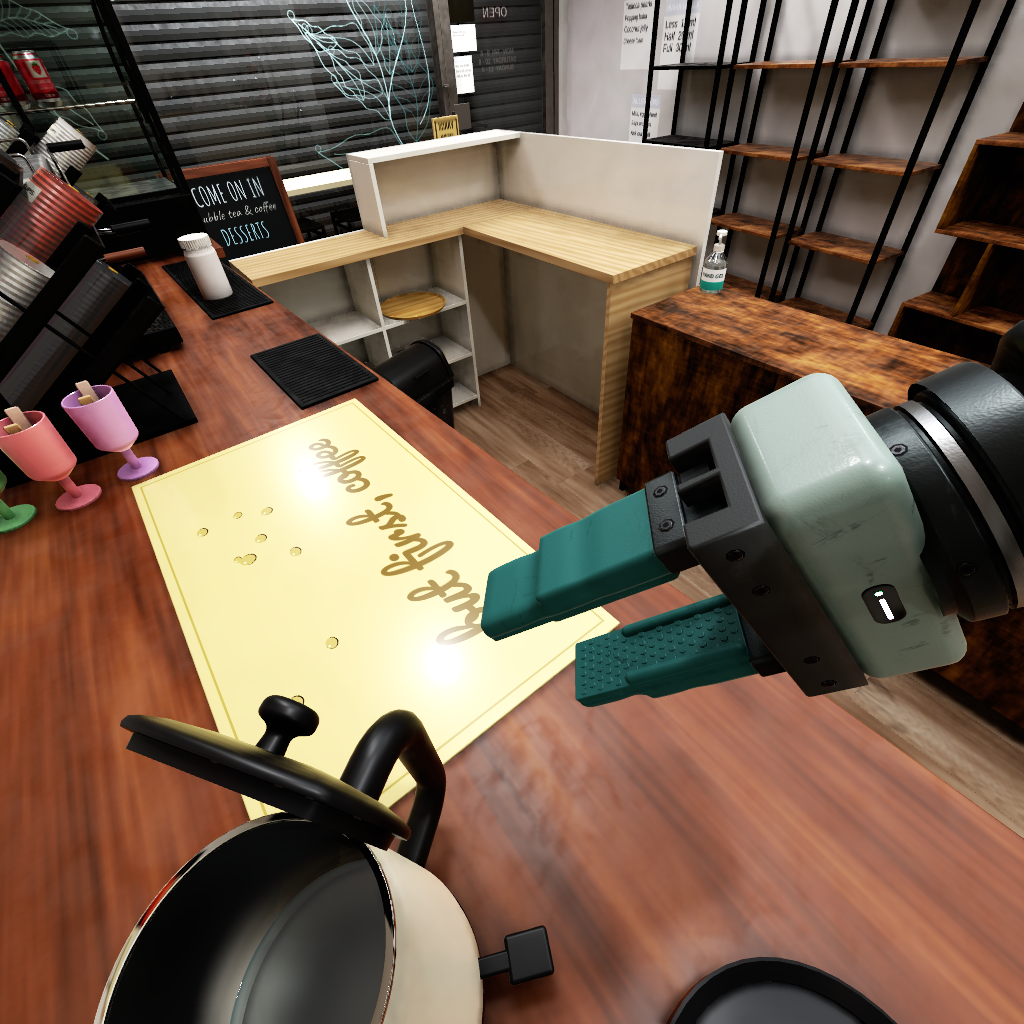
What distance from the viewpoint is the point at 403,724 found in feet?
0.973

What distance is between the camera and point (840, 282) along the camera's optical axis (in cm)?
284.4

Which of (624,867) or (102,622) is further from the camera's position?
(102,622)

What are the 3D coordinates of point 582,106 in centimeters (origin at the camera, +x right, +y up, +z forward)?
(56.0, 322.2, 401.5)

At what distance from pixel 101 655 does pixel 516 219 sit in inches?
82.52

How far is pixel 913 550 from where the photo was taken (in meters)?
0.124

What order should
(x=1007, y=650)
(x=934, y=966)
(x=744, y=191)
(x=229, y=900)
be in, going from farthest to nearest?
(x=744, y=191)
(x=1007, y=650)
(x=934, y=966)
(x=229, y=900)

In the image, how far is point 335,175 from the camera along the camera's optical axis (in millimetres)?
3219

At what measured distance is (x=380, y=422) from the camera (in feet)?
2.868

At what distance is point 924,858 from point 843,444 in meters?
0.447

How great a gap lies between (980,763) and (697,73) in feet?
12.459

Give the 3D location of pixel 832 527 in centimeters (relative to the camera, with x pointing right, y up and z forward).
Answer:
(7.7, -0.4, 12.1)

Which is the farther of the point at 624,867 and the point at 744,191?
the point at 744,191

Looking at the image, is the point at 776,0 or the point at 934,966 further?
the point at 776,0

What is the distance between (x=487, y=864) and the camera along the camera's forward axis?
396 millimetres

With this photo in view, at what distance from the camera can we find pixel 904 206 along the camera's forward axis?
8.069 feet

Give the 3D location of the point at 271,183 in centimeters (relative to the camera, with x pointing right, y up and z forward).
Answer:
(-113.3, 154.7, 238.0)

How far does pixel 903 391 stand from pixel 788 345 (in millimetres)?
303

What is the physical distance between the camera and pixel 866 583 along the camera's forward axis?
0.133 meters

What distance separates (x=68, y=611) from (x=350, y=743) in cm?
42.2

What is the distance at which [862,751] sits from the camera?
44.0 cm

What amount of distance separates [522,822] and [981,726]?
1534 millimetres

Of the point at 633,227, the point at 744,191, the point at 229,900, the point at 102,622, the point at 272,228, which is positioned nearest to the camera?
the point at 229,900
